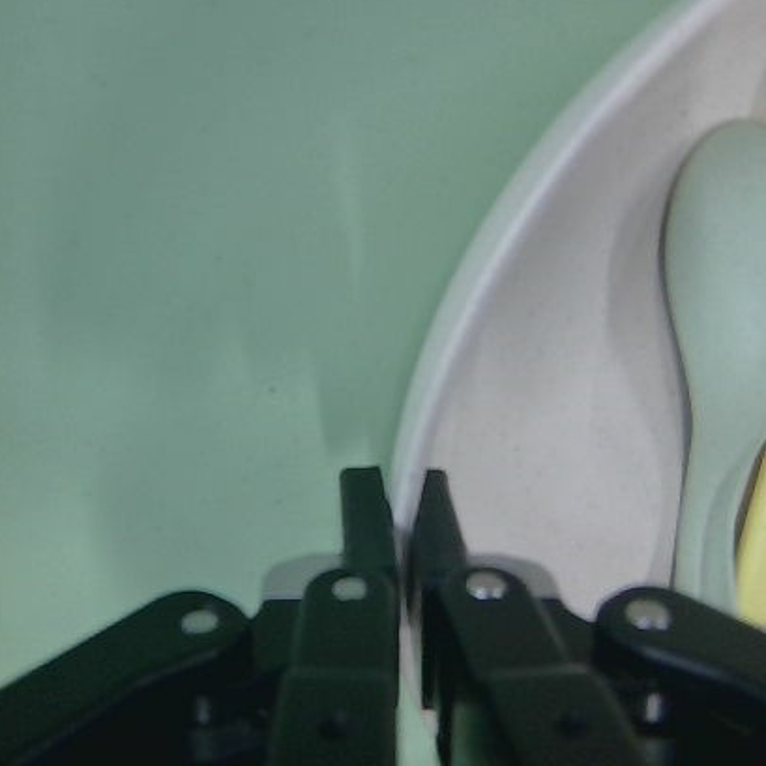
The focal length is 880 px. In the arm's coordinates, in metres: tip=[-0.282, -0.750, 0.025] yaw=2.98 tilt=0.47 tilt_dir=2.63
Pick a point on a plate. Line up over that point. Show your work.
Plate: pixel (547, 396)
Where the gripper would land: (342, 467)
Offset right in the image ~ 0.042 m
Offset up in the image ~ 0.012 m
Image right, in the arm's axes = (cos(yaw), sin(yaw)) = (cos(2.98), sin(2.98)) = (-0.987, 0.161)
Image up, in the arm's axes = (-sin(yaw), cos(yaw)) = (-0.161, -0.987)
Move = offset right * image right + offset up * image up = 0.042 * (-0.987, 0.161) + 0.012 * (-0.161, -0.987) = (-0.043, -0.005) m
New position = tip + move = (-0.282, -0.750) + (-0.043, -0.005) = (-0.325, -0.755) m
Length of the move = sqrt((-0.043)**2 + (-0.005)**2) = 0.043 m
Already lined up (within 0.02 m)? 0.043 >= 0.02, so no
